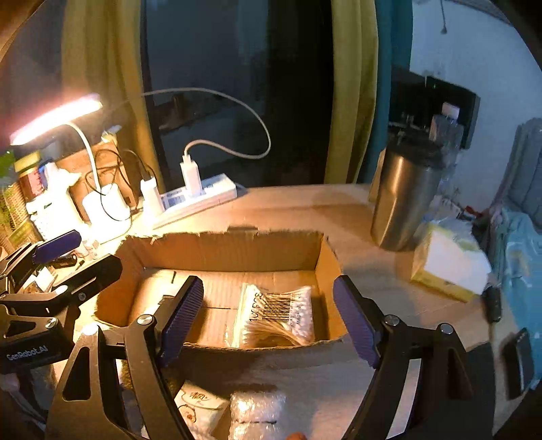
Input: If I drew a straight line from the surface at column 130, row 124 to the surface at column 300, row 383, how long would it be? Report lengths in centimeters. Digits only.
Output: 56.6
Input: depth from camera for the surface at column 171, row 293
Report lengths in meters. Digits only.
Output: 0.243
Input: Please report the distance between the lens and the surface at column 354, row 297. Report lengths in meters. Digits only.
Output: 0.087
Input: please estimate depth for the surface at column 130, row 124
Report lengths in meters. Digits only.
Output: 0.370
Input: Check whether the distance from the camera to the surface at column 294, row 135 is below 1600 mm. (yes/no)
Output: yes
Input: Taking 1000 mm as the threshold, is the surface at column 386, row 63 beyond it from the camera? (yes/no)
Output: no
